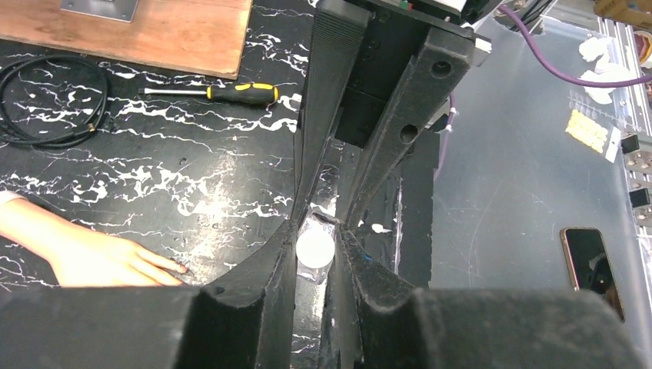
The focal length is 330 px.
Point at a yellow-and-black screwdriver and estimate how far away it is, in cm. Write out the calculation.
Location: (257, 94)
Edges: (141, 93), (278, 93)
Apparent size = 278 - 141 = 137 px
Actual size ≈ 20.1 cm
Depth = focal length × actual size / apparent size = 330 × 20.1 / 137 = 48.4 cm
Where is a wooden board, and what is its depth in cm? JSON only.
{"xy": [184, 34], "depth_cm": 51.8}
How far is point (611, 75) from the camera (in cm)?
67.0
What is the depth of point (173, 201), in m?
0.45
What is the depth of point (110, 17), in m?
0.50
